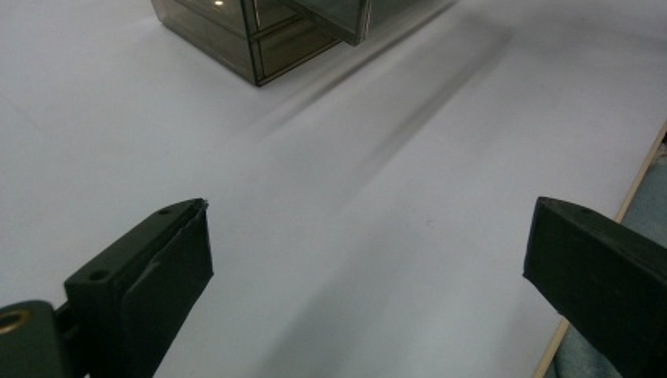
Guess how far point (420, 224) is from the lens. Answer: 17.9 cm
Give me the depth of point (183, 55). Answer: 26.4 cm
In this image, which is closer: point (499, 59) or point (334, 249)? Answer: point (334, 249)
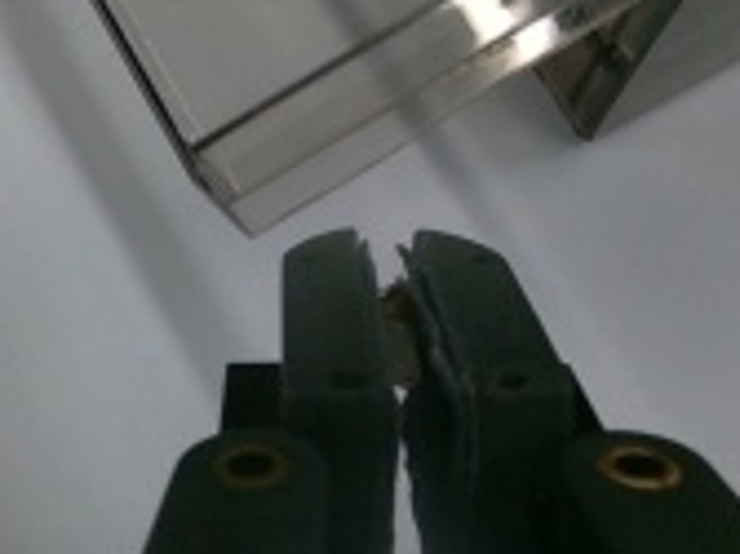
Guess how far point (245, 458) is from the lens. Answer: 7.4 cm
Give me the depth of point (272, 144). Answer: 13.1 cm
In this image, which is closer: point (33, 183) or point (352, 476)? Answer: point (352, 476)
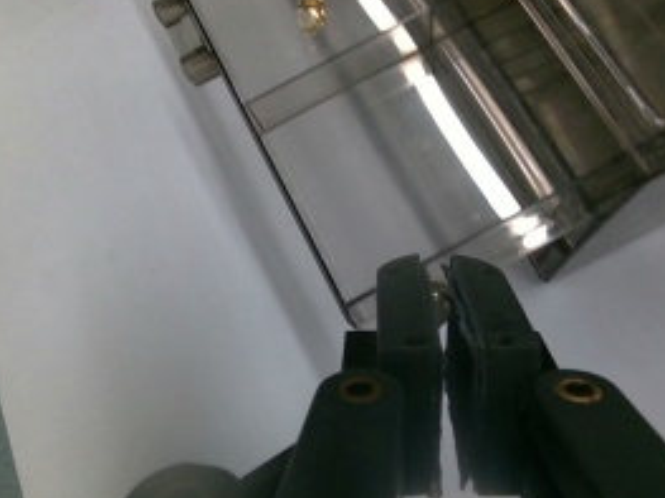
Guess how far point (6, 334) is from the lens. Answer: 24.8 cm
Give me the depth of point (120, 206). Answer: 26.0 cm
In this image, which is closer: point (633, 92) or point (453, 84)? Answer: point (633, 92)
